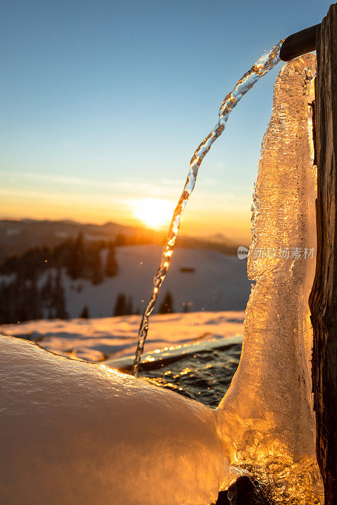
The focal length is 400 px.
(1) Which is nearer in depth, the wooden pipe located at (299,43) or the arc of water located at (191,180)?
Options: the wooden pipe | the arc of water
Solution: the wooden pipe
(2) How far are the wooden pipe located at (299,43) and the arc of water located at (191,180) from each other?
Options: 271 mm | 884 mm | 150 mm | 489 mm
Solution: 271 mm
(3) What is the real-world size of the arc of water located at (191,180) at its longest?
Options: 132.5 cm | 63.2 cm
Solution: 63.2 cm
